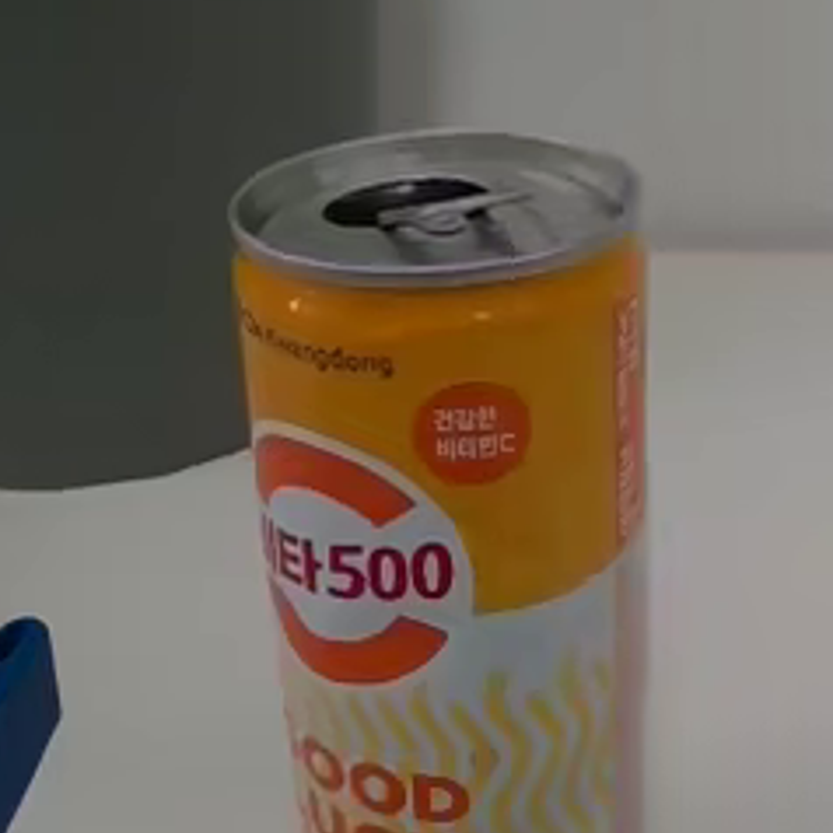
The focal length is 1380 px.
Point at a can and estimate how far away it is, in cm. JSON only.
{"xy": [442, 390], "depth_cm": 15.3}
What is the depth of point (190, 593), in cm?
31.7
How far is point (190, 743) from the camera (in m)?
0.269
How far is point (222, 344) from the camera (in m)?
0.364
